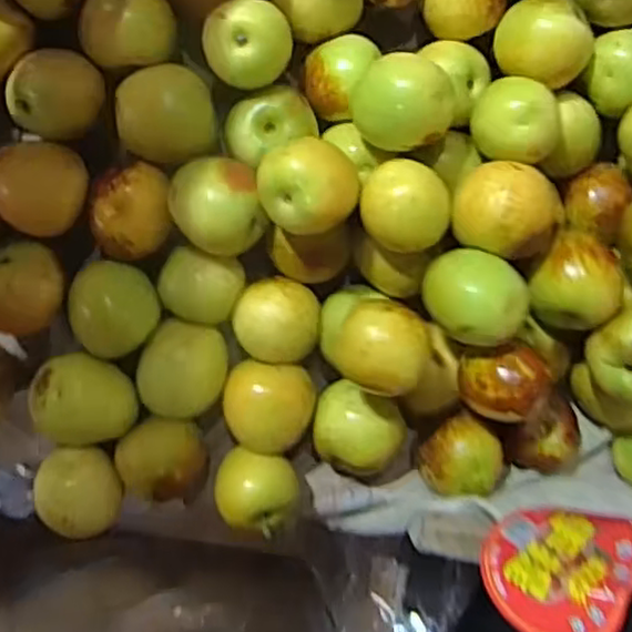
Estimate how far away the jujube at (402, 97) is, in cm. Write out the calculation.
Endpoints: (349, 103), (455, 103)
Physical size ≈ 4.6 cm
Apparent size = 455 - 349 = 106 px
Focal length ≈ 740 px
Depth = focal length × physical size / apparent size = 740 × 4.6 / 106 = 32.1 cm
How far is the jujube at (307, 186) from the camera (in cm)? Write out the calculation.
Endpoints: (256, 186), (360, 186)
Physical size ≈ 4.4 cm
Apparent size = 360 - 256 = 104 px
Depth = focal length × physical size / apparent size = 740 × 4.4 / 104 = 31.3 cm
